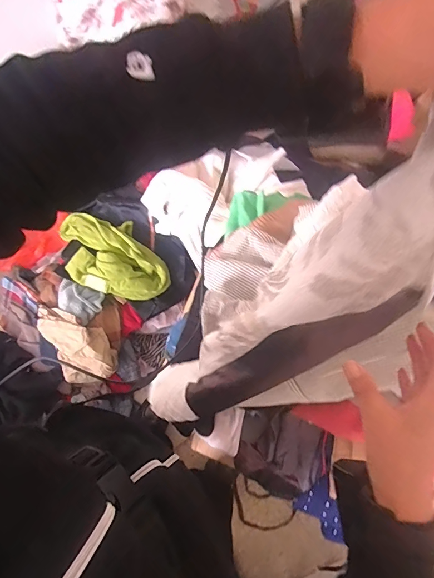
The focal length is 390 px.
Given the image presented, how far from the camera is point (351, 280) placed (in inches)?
13.03

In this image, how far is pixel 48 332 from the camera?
1201 millimetres

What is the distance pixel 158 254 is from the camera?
1.292 m

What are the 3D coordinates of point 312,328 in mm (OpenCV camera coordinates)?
(102, 42, 415)

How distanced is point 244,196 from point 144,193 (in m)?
0.512

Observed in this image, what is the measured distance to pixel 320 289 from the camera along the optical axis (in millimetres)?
357

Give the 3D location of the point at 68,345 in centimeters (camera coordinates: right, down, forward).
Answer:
(-46.1, 17.7, 120.5)

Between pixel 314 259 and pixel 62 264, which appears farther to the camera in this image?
pixel 62 264

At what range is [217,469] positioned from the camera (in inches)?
50.74

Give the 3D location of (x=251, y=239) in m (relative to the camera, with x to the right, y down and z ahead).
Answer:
(0.062, -0.088, 0.691)

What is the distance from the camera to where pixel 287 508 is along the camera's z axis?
1314mm

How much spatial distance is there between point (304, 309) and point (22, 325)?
1166mm

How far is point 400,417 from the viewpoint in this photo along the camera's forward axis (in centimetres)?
30.5

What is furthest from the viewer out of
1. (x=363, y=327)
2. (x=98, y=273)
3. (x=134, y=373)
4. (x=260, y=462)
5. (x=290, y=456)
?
(x=134, y=373)

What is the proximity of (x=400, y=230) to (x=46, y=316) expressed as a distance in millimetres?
1148

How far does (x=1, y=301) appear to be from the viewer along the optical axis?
143.4 cm

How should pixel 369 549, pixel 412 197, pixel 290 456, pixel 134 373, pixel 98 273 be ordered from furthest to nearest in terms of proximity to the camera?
pixel 134 373 → pixel 98 273 → pixel 290 456 → pixel 369 549 → pixel 412 197

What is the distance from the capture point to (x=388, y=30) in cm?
17.0

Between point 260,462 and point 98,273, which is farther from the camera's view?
point 98,273

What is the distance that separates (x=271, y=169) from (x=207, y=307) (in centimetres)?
58.0

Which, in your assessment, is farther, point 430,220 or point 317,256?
point 317,256

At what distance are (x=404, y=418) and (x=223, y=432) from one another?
562 millimetres

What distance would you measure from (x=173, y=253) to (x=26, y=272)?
1.800ft
